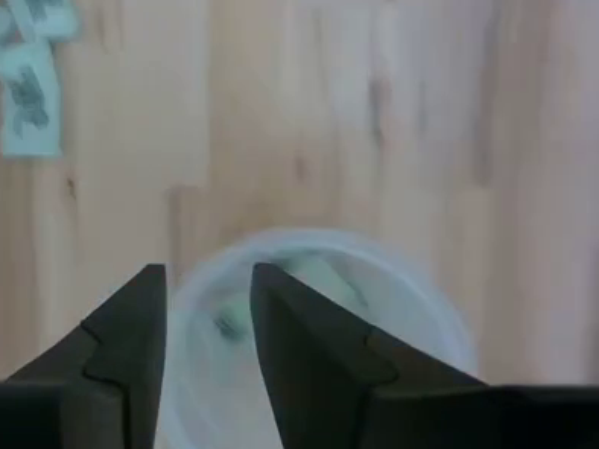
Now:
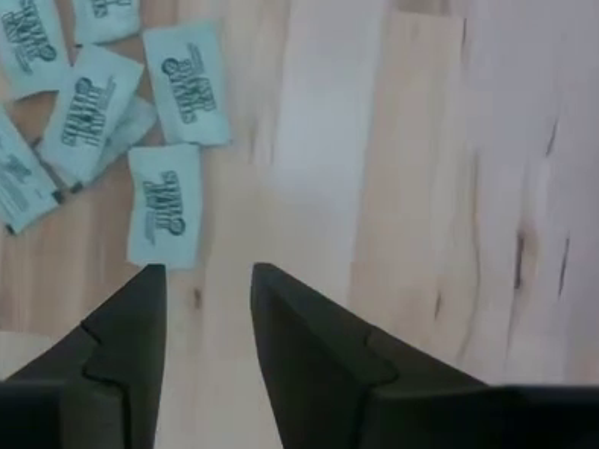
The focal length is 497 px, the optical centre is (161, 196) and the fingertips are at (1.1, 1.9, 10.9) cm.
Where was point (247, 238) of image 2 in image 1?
[108, 124]
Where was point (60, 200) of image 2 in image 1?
out of view
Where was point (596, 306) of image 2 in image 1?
[461, 149]
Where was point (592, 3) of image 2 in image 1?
out of view
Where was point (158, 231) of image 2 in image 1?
[25, 125]
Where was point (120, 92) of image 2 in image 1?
out of view
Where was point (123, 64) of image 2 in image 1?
out of view
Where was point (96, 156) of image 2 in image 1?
out of view
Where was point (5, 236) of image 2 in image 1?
out of view
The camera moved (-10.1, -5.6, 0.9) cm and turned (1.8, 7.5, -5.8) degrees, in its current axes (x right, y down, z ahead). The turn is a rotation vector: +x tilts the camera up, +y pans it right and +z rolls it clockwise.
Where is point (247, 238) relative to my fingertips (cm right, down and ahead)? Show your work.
Same point in image 1: (108, 124)
Lens distortion: small
Corrected for the turn = (108, 124) rotated by (-1.8, -7.5, 5.8) degrees = (48, 130)
Shift in x = 48 - 247 = -199 px
Pixels from centre = 48 - 161 = -113 px
Depth = (focal length · move right - pixels from centre · move ahead) / shift = (497 · (-10.1) - (-113) · 0.9) / (-199) = (-5019.7 - (-101.7)) / (-199) = -4918 / (-199) = 24.7 cm
Right of the camera = (x - centre x) · depth / focal length = (247 - 161) · 24.7 / 497 = 4.3 cm
Down from the camera = (y - centre y) · depth / focal length = (238 - 196) · 24.7 / 497 = 2.1 cm
From the fingertips = (right, down, depth) - fingertips = (4.3, 2.1, 24.7) - (1.1, 1.9, 10.9) = (3.2, 0.2, 13.8) cm
Would the fingertips close on that exact spot? no
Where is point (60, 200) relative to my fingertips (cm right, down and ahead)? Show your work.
Same point in image 1: out of view, so can't triangulate
Depth ≈ 24.8 cm
Right of the camera = (x - centre x) · depth / focal length = (60 - 161) · 24.8 / 497 = -5.0 cm
Down from the camera = (y - centre y) · depth / focal length = (200 - 196) · 24.8 / 497 = 0.2 cm
From the fingertips = (right, down, depth) - fingertips = (-5.0, 0.2, 24.8) - (1.1, 1.9, 10.9) = (-6.1, -1.7, 13.9) cm
Would the fingertips close on that exact spot? no
